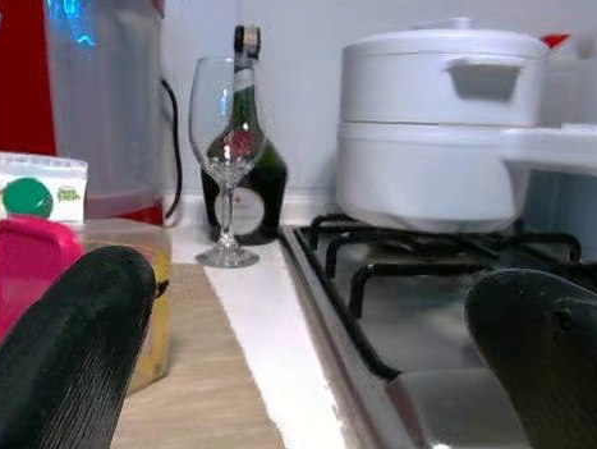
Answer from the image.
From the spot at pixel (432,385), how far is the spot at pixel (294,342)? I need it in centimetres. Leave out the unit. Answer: 10.7
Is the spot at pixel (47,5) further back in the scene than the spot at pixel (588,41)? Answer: No.
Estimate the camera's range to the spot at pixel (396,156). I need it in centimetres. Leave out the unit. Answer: 45.6
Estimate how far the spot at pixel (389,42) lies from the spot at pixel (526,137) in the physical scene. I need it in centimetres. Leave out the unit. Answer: 13.9
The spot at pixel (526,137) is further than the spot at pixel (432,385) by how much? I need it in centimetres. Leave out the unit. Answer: 18.2
